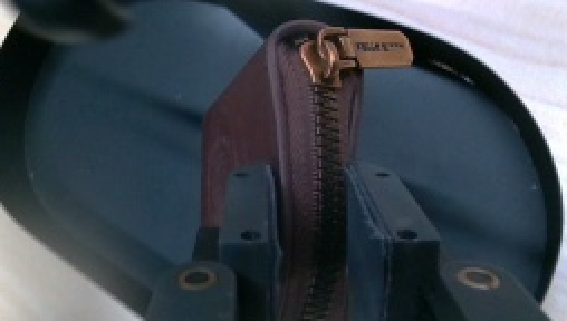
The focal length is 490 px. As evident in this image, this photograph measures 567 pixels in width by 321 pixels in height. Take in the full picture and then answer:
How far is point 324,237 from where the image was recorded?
0.332 feet

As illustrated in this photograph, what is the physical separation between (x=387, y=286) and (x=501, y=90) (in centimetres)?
12.8

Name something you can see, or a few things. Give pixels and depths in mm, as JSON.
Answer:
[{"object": "brown zip wallet", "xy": [284, 163], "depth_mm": 104}]

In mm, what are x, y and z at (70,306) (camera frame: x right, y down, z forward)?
(-116, 80, 257)

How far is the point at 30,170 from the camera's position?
0.29 metres

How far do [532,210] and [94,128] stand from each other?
22.2 centimetres

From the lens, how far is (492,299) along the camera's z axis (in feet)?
0.22

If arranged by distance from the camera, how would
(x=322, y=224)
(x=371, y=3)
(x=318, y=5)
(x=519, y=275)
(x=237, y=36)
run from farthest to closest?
(x=237, y=36), (x=371, y=3), (x=318, y=5), (x=519, y=275), (x=322, y=224)

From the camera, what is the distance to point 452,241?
19.0 centimetres

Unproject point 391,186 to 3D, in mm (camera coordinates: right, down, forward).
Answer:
(21, 5, 94)

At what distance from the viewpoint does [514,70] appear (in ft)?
0.64

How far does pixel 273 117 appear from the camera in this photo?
10.5cm

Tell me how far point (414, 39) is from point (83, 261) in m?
0.20

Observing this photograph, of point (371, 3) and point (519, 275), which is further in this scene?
point (371, 3)

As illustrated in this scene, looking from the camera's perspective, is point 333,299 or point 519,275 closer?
point 333,299

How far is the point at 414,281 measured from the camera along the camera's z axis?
7.5 cm

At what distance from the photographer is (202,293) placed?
0.07 metres

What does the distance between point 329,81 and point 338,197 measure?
0.03 metres
